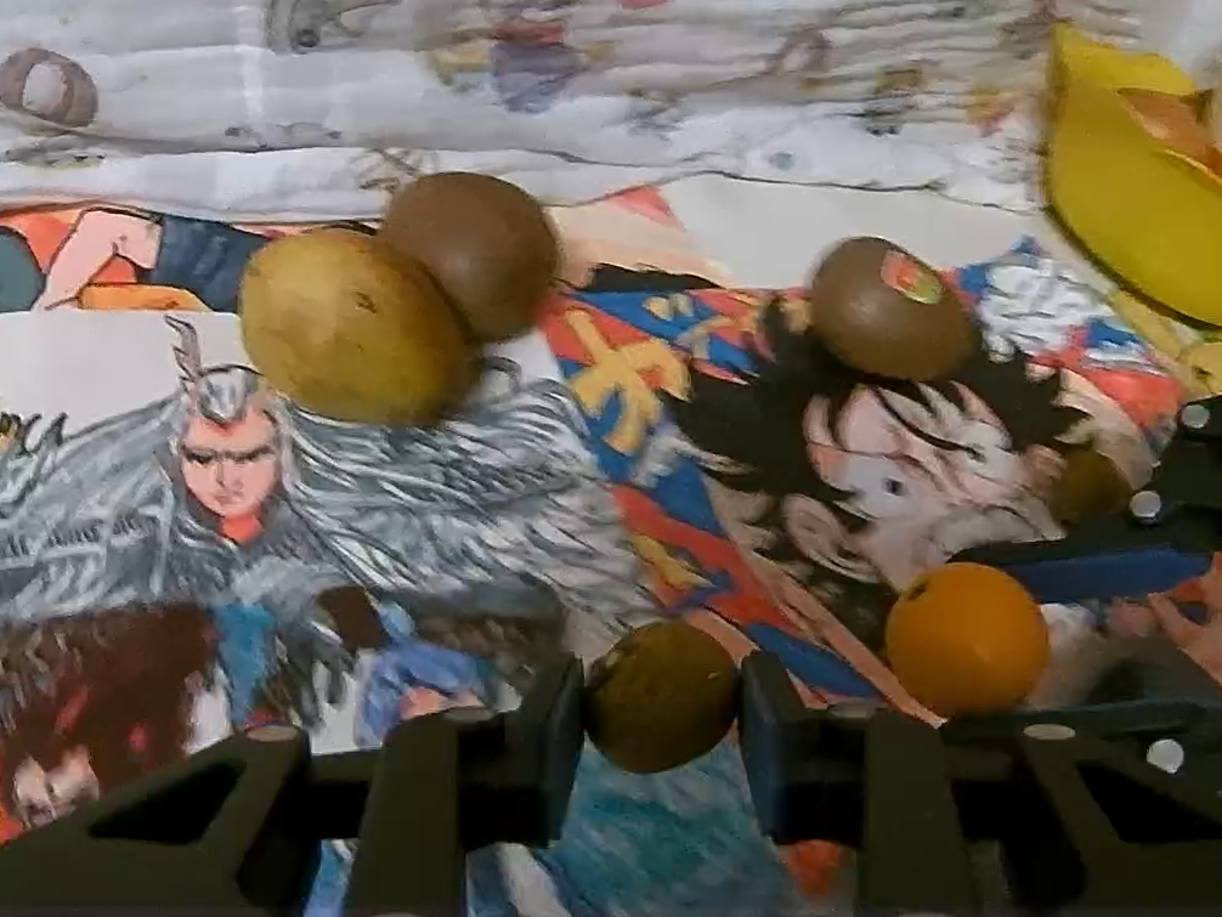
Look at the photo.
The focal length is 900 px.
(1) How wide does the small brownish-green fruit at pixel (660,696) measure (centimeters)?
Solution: ~2.9 centimeters
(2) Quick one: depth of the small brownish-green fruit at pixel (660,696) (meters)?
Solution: ~0.151 meters
